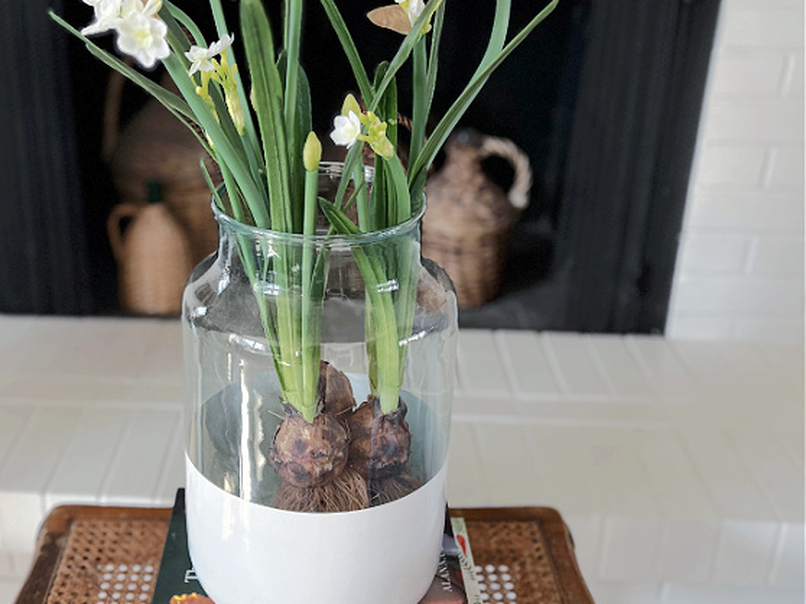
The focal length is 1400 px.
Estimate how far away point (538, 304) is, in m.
1.985
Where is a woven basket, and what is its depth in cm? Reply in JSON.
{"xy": [474, 216], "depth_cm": 195.3}
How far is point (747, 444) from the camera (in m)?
1.641
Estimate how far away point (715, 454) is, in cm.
161.8
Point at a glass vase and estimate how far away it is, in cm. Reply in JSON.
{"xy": [318, 425], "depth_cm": 103.2}
